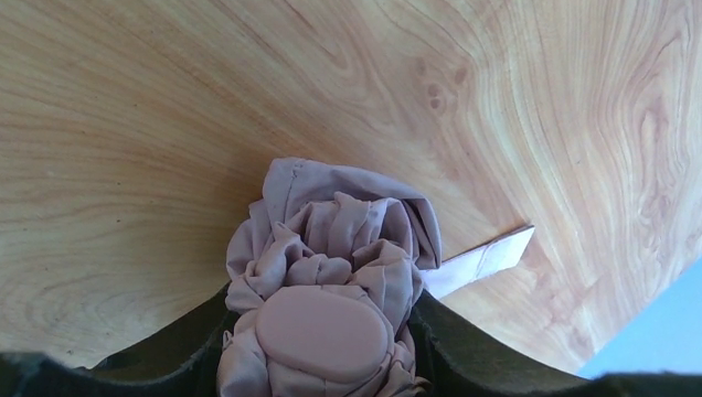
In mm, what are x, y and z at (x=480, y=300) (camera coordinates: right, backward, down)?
(76, -284, 60)

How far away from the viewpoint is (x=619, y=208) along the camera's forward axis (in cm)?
33.0

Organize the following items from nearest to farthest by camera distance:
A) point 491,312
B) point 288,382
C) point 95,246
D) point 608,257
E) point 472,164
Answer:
point 288,382 → point 95,246 → point 472,164 → point 491,312 → point 608,257

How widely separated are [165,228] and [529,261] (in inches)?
9.16

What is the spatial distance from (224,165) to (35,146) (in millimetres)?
41

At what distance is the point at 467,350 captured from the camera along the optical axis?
79 millimetres

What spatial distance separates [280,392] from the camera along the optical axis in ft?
0.270

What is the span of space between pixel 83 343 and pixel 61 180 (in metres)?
0.055

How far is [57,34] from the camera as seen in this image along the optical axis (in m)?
0.080

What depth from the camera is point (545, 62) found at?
171 mm

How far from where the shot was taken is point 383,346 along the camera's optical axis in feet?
0.285

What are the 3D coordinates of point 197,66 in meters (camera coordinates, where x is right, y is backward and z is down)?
(-0.032, -0.098, -0.028)

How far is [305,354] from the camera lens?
0.276 ft

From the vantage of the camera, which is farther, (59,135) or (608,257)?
(608,257)

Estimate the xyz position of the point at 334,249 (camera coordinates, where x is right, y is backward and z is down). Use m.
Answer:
(-0.004, -0.108, 0.012)

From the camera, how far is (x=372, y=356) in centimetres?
8.5

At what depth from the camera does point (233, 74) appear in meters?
0.104

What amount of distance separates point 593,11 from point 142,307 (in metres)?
0.176

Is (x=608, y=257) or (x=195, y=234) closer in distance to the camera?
(x=195, y=234)

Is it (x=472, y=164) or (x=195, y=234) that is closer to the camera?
(x=195, y=234)

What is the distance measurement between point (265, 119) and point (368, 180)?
29 millimetres

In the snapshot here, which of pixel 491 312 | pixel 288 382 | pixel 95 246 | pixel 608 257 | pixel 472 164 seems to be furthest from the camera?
pixel 608 257

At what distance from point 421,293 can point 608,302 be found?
0.487 meters
